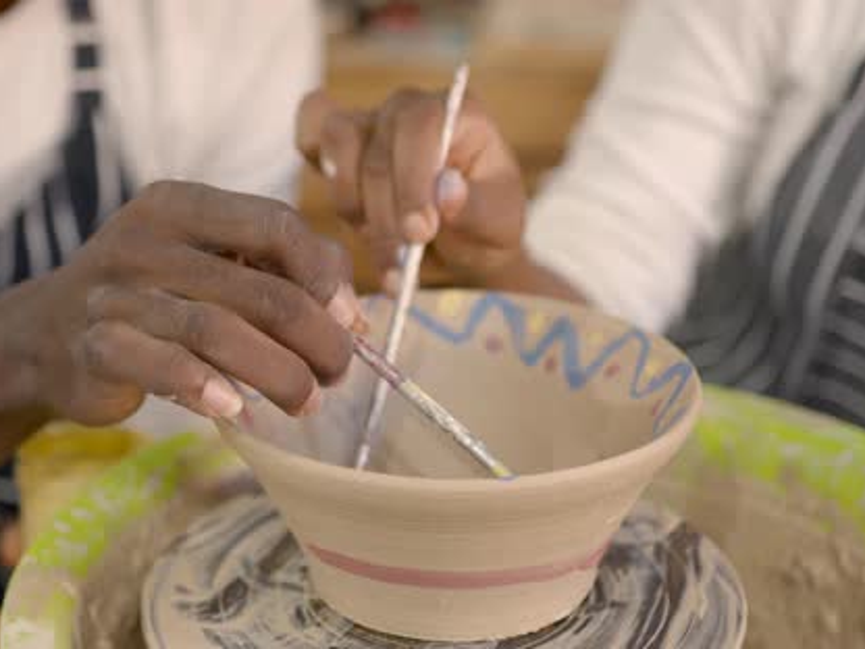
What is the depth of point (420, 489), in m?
0.603
